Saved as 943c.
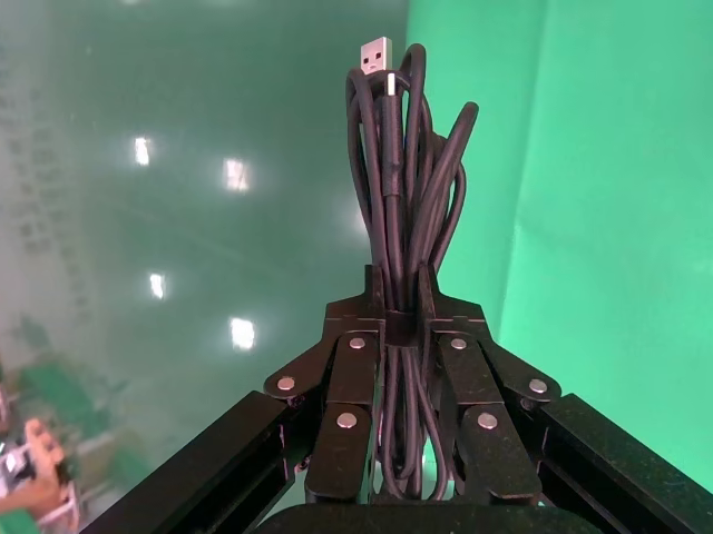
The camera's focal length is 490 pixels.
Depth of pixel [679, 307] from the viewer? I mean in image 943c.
313 mm

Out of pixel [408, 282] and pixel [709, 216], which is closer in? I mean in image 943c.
pixel [408, 282]

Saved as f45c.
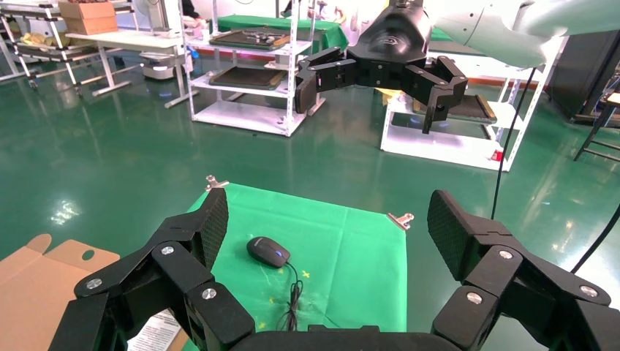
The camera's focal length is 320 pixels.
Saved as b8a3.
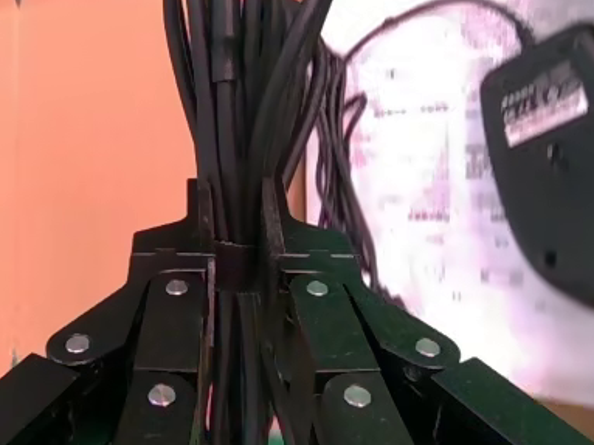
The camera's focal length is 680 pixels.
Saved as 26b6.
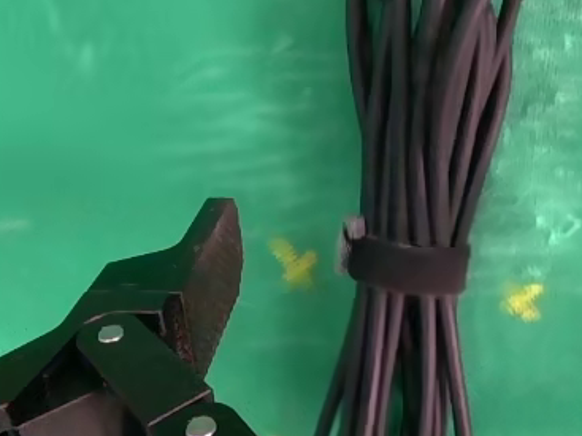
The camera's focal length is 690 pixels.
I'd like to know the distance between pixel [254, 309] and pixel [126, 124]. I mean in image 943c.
322 mm

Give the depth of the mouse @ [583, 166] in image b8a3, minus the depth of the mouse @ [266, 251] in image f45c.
-482 mm

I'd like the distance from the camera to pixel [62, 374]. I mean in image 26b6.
114 mm

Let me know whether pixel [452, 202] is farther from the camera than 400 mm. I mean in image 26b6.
no

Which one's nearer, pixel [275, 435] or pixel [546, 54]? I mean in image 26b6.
pixel [546, 54]

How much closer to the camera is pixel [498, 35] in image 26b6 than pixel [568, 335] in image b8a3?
137 mm

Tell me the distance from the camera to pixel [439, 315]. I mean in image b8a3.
313 mm

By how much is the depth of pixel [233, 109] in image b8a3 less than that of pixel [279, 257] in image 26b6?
43 mm

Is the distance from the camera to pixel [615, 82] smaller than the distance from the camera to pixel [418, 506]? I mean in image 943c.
no

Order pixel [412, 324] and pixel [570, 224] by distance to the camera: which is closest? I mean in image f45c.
pixel [412, 324]

